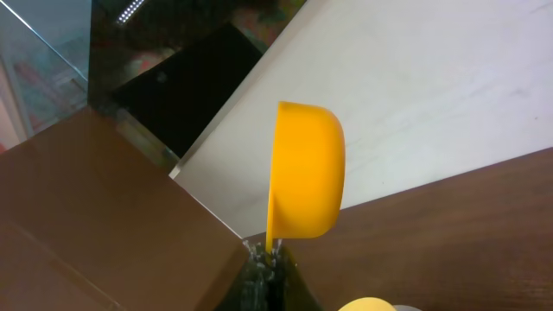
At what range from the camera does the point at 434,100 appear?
0.425 meters

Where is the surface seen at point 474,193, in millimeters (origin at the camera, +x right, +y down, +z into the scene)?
(308, 58, 426)

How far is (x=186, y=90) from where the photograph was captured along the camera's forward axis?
1.064 metres

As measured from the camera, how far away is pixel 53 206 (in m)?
0.845

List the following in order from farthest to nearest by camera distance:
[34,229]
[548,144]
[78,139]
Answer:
[78,139] → [34,229] → [548,144]

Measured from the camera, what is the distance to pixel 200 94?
3.518ft

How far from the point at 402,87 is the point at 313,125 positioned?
38.5 cm

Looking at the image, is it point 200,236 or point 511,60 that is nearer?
point 511,60

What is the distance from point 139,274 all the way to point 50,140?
20.70 inches

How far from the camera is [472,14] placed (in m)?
0.338

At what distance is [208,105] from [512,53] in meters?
0.915

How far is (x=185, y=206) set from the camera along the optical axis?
41.49 inches

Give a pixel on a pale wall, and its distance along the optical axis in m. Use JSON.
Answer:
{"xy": [449, 78], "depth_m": 0.394}

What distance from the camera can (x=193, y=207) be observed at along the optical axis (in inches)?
42.07

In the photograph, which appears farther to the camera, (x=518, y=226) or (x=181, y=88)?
(x=181, y=88)

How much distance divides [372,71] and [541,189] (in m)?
0.270

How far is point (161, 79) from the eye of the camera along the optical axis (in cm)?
104.8

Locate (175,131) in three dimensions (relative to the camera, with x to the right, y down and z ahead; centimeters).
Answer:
(-36.9, -8.7, 105.3)
